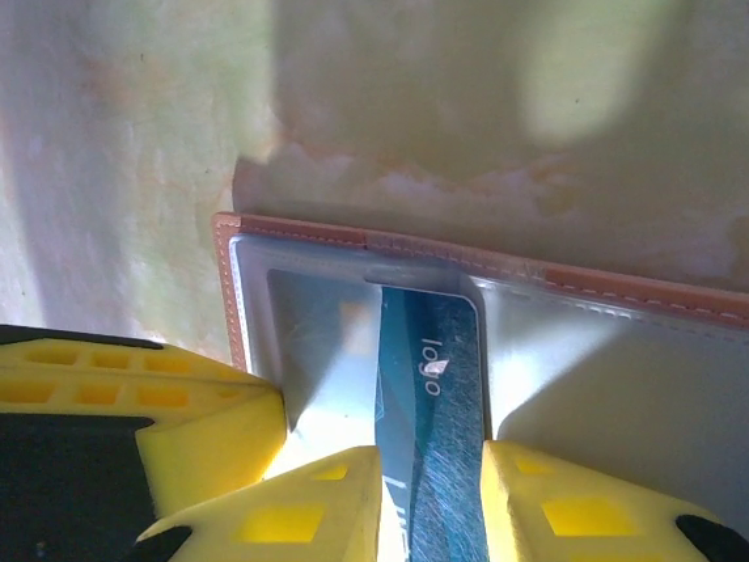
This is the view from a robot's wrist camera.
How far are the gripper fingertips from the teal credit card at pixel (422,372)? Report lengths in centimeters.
Measured from the fingertips, the teal credit card at pixel (422,372) is 2.0 cm away.
